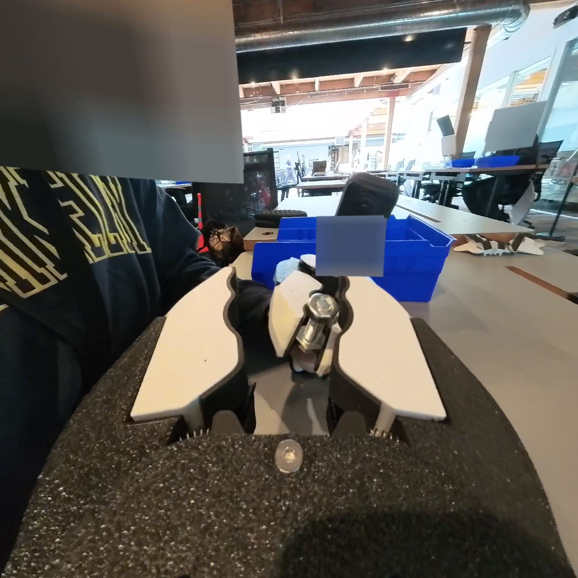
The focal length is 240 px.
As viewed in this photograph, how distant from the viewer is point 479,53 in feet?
12.386

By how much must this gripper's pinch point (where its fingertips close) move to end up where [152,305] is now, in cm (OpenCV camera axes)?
(-16.0, 3.0, 14.2)

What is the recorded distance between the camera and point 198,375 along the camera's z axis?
0.226 ft

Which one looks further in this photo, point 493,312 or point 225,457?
point 493,312

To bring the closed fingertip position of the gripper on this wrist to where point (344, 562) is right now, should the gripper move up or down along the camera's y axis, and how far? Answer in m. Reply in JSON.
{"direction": "down", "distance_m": 0.052}

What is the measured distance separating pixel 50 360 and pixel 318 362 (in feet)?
0.599

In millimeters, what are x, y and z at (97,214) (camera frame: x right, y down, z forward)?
(-167, -65, 211)

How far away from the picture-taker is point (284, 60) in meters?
4.111

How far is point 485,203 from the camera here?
280.8 centimetres

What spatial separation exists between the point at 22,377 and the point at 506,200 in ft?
12.375

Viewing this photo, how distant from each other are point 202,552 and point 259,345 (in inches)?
10.89

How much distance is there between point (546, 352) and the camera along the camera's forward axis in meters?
0.271

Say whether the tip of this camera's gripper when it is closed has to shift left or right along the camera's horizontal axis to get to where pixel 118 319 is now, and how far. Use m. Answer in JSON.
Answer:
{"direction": "left", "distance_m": 0.158}

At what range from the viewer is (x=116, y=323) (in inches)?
8.76

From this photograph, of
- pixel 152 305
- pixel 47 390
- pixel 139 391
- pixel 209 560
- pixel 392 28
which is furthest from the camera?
pixel 392 28

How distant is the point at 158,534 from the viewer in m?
0.039

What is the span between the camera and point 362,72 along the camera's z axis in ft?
13.486

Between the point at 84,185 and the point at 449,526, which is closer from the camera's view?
the point at 449,526

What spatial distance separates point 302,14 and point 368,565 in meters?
5.264

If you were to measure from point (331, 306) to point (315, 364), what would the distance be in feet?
0.101

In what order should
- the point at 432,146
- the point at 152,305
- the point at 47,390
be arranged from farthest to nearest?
the point at 432,146
the point at 152,305
the point at 47,390

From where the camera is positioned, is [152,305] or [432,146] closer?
[152,305]

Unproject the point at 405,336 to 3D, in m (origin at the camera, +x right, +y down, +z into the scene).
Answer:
(0.039, 0.016, 0.081)

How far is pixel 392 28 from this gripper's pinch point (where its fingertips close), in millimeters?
5207

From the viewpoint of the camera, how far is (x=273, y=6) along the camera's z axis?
11.450 feet

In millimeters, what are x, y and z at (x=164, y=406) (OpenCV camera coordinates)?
(-31, 30, 61)

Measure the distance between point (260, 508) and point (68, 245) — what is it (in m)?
0.229
